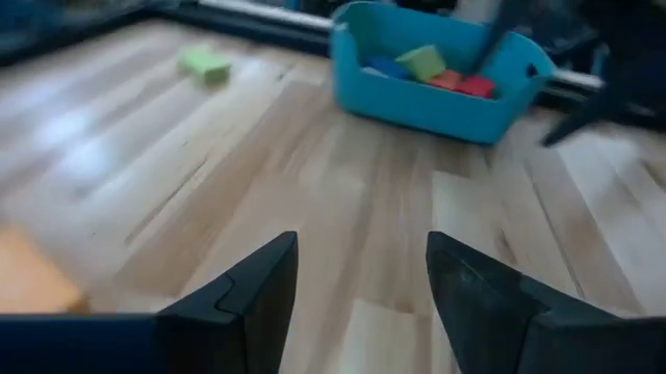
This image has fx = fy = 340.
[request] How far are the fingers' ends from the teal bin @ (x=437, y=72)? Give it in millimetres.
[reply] 317
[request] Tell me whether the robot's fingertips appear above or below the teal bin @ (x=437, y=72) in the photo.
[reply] below
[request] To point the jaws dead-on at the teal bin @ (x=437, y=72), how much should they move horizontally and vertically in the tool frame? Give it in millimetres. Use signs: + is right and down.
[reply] 101, -51
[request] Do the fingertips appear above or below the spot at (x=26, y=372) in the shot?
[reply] above
